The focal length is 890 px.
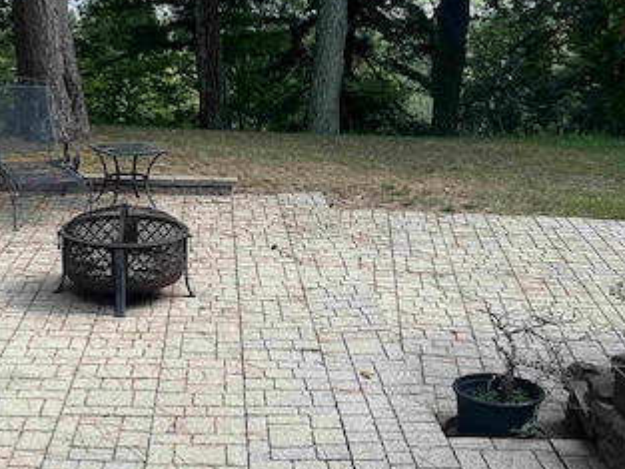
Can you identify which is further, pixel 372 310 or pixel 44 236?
pixel 44 236

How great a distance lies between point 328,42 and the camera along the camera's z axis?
16795 millimetres

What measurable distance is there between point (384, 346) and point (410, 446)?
1.37 m

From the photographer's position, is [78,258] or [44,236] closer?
[78,258]

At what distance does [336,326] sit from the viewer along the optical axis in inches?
224

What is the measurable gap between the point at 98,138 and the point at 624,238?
6.79m

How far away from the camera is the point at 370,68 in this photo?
2265 cm

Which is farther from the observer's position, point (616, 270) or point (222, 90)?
point (222, 90)

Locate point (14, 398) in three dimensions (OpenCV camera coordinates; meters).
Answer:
(-1.50, 0.83, 4.29)

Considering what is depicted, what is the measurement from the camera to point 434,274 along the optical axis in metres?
6.97

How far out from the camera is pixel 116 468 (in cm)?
367

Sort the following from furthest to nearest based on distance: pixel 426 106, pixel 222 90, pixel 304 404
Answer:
pixel 426 106 → pixel 222 90 → pixel 304 404

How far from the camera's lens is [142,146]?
8.78 metres

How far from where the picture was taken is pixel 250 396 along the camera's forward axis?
4532 millimetres

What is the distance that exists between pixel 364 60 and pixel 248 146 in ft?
34.3

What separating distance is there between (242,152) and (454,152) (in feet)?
10.6

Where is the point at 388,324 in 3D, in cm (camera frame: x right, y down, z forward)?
(48, 58, 581)

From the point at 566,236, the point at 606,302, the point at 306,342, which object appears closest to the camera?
the point at 306,342

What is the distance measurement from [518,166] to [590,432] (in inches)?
318

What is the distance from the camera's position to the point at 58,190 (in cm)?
824

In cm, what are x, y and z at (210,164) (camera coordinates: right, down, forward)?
(-126, -86, 1092)

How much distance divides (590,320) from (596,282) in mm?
909

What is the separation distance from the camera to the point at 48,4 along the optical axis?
430 inches
